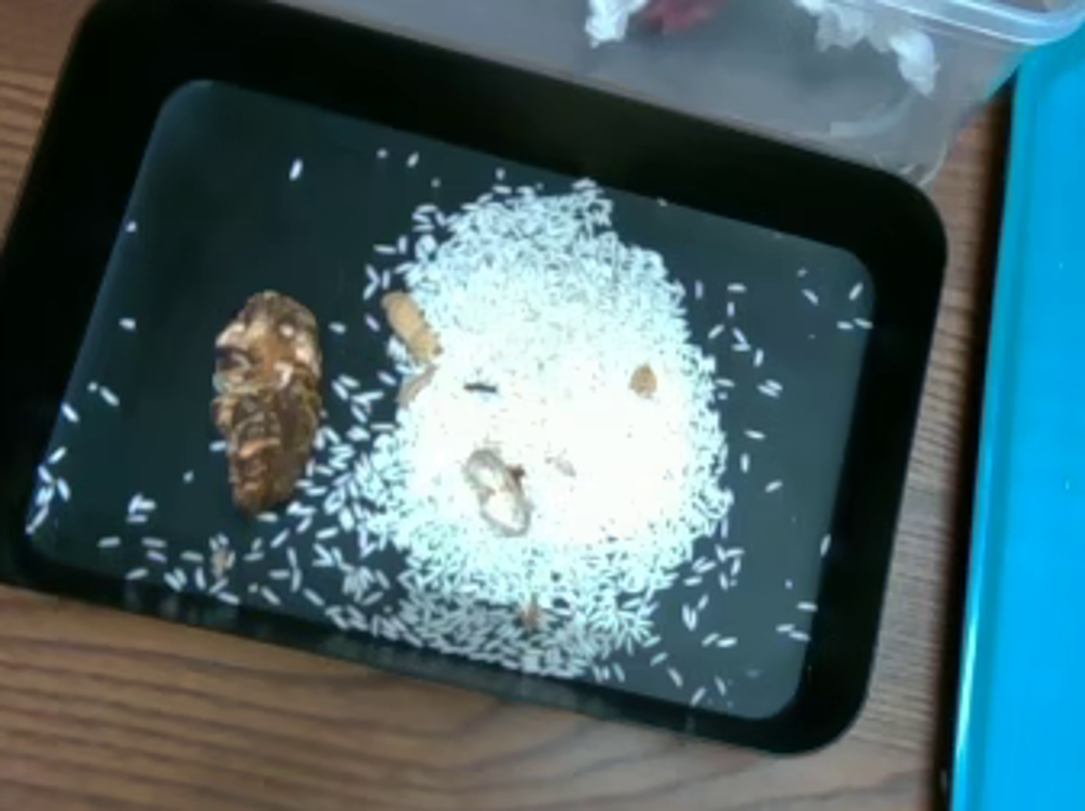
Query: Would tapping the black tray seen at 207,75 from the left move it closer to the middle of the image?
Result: Yes.
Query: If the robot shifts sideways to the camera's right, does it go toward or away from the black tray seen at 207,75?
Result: Away from.
